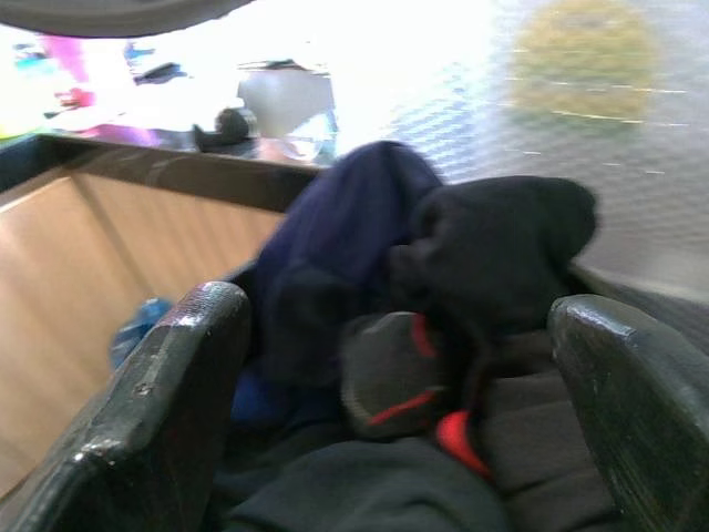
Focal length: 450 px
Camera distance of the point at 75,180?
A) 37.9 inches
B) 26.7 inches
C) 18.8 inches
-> A
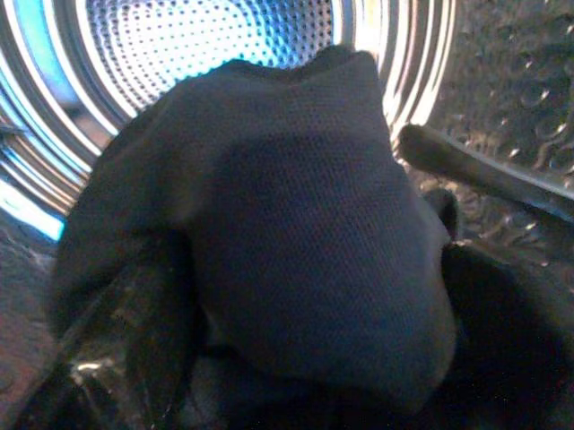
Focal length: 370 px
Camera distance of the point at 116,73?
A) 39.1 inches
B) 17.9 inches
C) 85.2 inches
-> B
